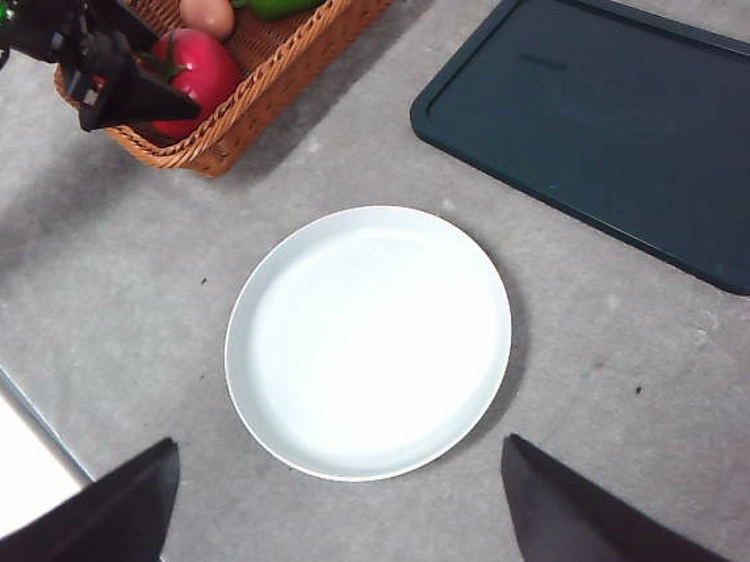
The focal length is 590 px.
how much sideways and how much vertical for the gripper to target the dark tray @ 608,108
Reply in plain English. Jog 7.1 inches to the right and 2.2 inches up.
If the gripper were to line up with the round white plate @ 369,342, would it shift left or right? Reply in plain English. The answer is right.
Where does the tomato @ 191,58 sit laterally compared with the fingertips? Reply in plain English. Should be 4.5 inches to the left.
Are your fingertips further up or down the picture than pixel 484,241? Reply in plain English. In the picture, the fingertips appear further down.
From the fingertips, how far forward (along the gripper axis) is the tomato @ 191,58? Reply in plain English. Roughly 15.3 inches.
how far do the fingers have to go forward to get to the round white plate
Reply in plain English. Roughly 9.7 inches ahead of the tips.
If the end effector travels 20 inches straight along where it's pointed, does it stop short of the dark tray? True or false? false
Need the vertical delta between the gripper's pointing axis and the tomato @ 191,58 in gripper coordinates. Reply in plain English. 3.5 inches up relative to the gripper axis.
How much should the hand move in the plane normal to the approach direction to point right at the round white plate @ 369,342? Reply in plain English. To center the round white plate @ 369,342 on the tool axis, the gripper moves 0.7 inches to the right and 3.3 inches down.
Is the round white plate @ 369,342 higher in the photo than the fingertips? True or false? True.
